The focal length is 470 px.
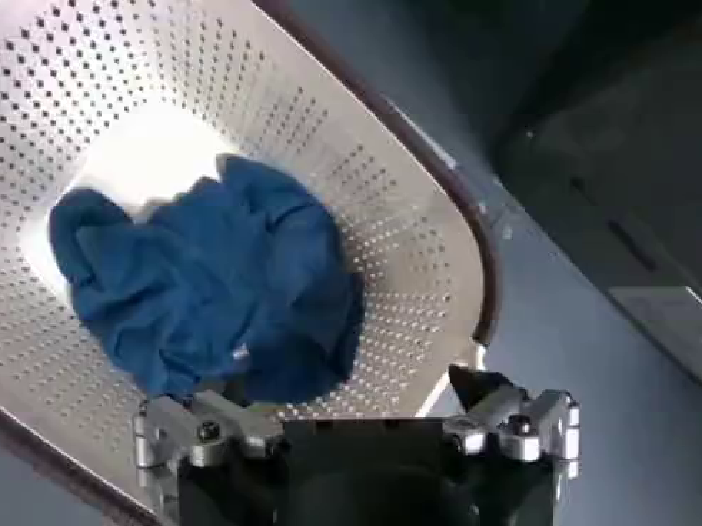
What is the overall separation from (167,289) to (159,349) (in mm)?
51

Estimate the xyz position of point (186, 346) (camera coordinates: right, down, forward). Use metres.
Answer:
(-0.141, 0.072, 0.398)

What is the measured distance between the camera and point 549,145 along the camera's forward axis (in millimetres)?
474

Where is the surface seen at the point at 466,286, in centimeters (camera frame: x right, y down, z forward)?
(8.5, 1.8, 35.2)

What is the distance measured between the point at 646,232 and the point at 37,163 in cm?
55.4

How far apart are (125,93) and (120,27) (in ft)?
0.21

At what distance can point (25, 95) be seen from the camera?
0.32 m

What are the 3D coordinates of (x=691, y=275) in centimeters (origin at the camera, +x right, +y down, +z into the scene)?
(33.7, 1.2, 47.9)

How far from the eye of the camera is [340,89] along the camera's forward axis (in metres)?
0.33

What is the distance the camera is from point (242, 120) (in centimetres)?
41.4

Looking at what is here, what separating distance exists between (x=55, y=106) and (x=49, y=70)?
0.110 feet

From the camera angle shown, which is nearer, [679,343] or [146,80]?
[146,80]

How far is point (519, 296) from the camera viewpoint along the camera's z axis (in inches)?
22.53

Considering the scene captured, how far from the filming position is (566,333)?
58.9 cm

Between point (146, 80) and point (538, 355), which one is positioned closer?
point (146, 80)

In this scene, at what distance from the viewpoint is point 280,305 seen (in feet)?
1.40

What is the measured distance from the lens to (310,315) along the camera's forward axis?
430 millimetres

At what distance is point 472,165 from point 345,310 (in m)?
0.26

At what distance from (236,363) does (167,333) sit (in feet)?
0.21

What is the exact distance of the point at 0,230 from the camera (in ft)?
1.18
